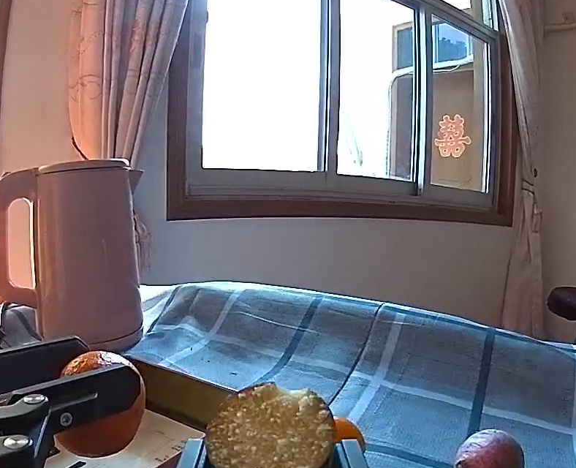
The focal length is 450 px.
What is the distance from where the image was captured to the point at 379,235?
5.811 feet

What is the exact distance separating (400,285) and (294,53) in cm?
103.9

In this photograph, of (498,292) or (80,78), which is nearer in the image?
(80,78)

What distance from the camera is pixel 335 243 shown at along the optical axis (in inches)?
64.89

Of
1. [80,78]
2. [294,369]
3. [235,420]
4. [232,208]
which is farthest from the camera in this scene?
[232,208]

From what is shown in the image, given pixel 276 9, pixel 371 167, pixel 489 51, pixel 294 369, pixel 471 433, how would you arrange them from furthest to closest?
pixel 489 51
pixel 371 167
pixel 276 9
pixel 294 369
pixel 471 433

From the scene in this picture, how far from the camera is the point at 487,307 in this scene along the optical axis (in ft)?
7.46

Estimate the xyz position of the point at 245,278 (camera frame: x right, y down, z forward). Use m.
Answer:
(-0.137, 0.146, 1.462)

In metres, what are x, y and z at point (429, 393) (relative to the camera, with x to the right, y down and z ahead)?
(0.140, 0.149, 0.402)

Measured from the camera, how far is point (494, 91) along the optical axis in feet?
7.20

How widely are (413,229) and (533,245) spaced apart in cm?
88.5

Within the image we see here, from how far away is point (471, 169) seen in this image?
7.491ft

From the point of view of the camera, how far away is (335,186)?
171.1cm

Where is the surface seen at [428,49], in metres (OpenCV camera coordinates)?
(0.646, -0.890, 1.911)

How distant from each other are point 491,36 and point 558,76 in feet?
1.68

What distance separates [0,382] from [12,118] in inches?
45.37

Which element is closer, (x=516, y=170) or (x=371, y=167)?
(x=371, y=167)

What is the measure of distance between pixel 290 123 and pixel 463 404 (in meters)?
1.38

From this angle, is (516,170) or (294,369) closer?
(294,369)

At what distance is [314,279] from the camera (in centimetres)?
161.5

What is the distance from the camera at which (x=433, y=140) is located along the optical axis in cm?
207.6

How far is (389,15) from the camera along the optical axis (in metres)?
1.85

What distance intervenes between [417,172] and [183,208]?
112.4 cm
